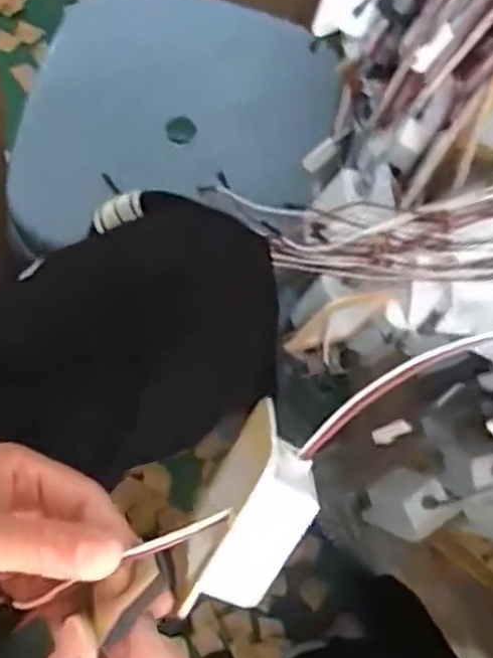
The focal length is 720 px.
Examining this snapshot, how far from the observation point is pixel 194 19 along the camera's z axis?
0.66 m

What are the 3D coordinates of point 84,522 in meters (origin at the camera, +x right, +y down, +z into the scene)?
(-0.063, 0.074, 0.268)

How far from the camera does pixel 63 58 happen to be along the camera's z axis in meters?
0.65

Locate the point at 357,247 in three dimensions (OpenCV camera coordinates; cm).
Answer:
(7.1, -5.4, 48.8)

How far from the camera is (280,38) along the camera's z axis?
0.66 metres

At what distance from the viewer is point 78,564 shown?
0.834 ft

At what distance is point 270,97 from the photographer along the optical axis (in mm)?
673

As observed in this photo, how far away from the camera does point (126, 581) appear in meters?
0.26

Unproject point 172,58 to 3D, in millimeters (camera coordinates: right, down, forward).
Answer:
(-71, -248, 666)

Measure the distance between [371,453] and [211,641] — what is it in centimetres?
31.8

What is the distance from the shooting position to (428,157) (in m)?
0.47

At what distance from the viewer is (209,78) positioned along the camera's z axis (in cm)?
67.2

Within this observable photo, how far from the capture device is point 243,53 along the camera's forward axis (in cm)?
66.6

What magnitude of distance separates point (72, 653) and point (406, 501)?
1.406 feet

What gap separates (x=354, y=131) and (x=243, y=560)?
40.0 cm
